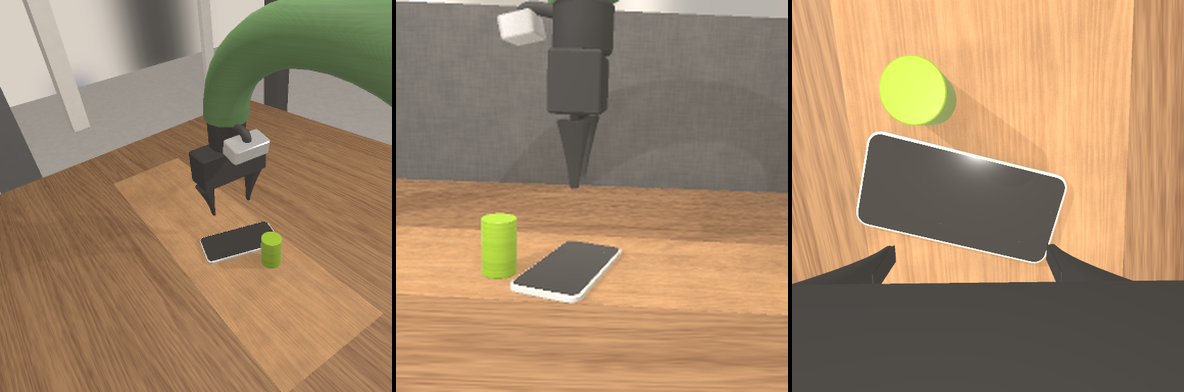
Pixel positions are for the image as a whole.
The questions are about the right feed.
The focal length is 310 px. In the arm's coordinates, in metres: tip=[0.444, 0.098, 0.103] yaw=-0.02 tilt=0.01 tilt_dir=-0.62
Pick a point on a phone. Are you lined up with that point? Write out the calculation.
Phone: pixel (958, 197)
Where the gripper would land: (976, 205)
Error right in the image ≈ -0.013 m
Error up in the image ≈ 0.007 m
Image right, in the arm's axes = (cos(yaw), sin(yaw)) = (cos(-0.02), sin(-0.02)) = (1.000, -0.020)
Image up, in the arm's axes = (-sin(yaw), cos(yaw)) = (0.020, 1.000)
Move = error right · image right + error up · image up = -0.013 · (1.000, -0.020) + 0.007 · (0.020, 1.000) = (-0.013, 0.007) m
New position = tip + move = (0.444, 0.098) + (-0.013, 0.007) = (0.431, 0.105) m
Length of the move = √((-0.013)² + 0.007²) = 0.015 m
Lined up (within 0.02 m)? 0.015 < 0.02, so yes
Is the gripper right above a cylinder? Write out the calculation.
Cylinder: pixel (917, 92)
Where the gripper would land: (976, 205)
Error right in the image ≈ -0.030 m
Error up in the image ≈ 0.079 m
Image right, in the arm's axes = (cos(yaw), sin(yaw)) = (cos(-0.02), sin(-0.02)) = (1.000, -0.020)
Image up, in the arm's axes = (-sin(yaw), cos(yaw)) = (0.020, 1.000)
Move = error right · image right + error up · image up = -0.030 · (1.000, -0.020) + 0.079 · (0.020, 1.000) = (-0.028, 0.080) m
New position = tip + move = (0.444, 0.098) + (-0.028, 0.080) = (0.416, 0.178) m
Length of the move = √((-0.028)² + 0.080²) = 0.085 m
Lined up (within 0.02 m)? 0.085 ≥ 0.02, so no
